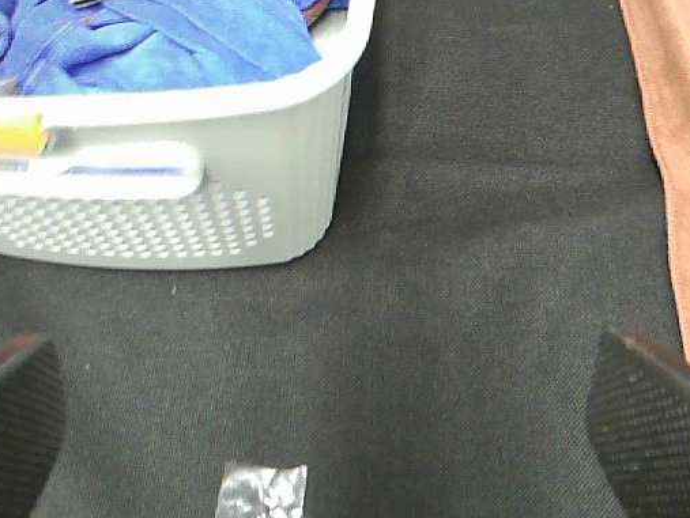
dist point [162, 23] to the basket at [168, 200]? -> 15.4 cm
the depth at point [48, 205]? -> 32.1 cm
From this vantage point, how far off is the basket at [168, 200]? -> 31.4 cm
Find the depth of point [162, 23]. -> 40.7 cm
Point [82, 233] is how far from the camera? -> 35.5 cm
